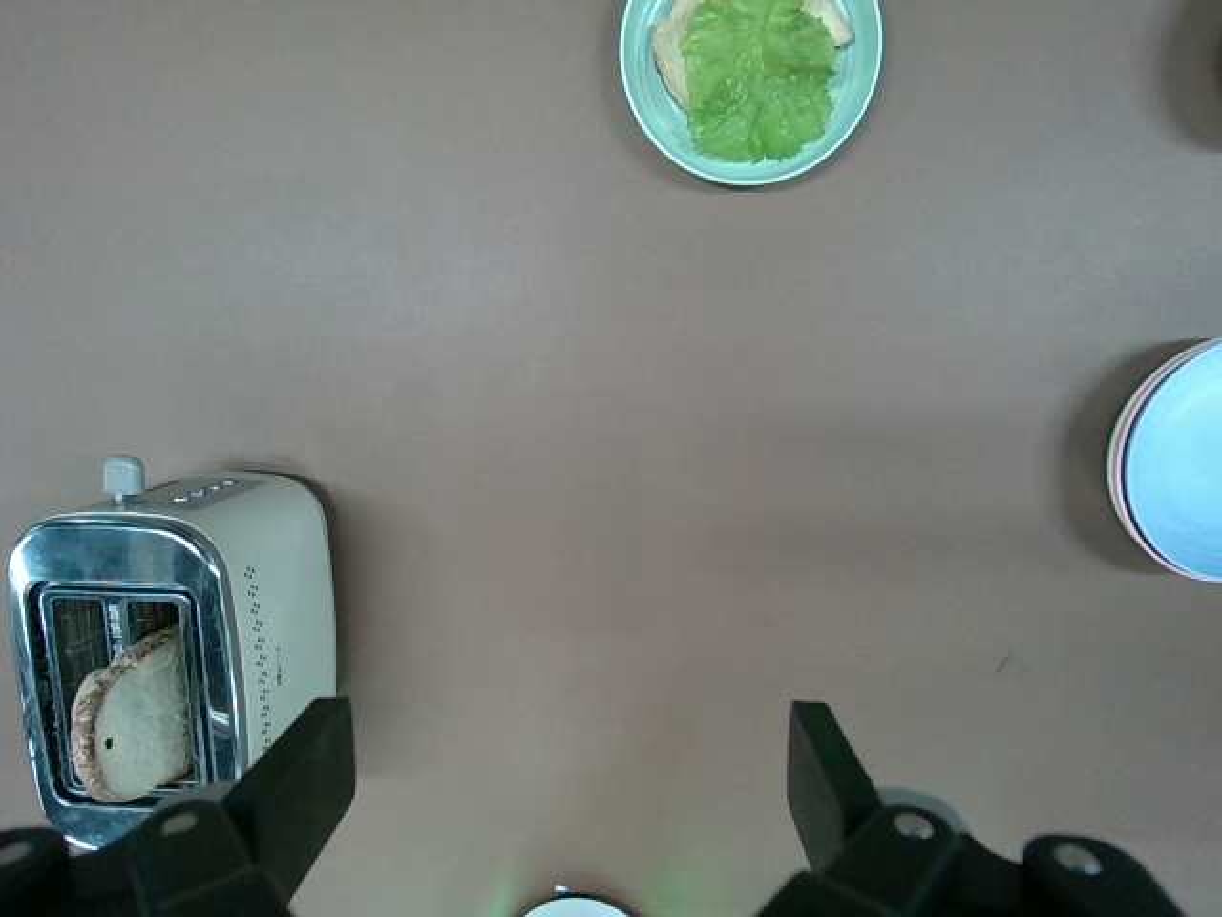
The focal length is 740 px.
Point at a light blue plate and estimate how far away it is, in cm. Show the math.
Pixel: (1173, 457)
Opposite edges: (1172, 371), (1172, 566)
Apparent size = 566 − 371 = 195 px
Real size ≈ 15.7 cm
Depth = focal length × real size / apparent size = 740 × 15.7 / 195 = 59.6 cm
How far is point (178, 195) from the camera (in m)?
0.609
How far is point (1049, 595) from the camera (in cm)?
64.5
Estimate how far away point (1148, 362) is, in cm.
60.7
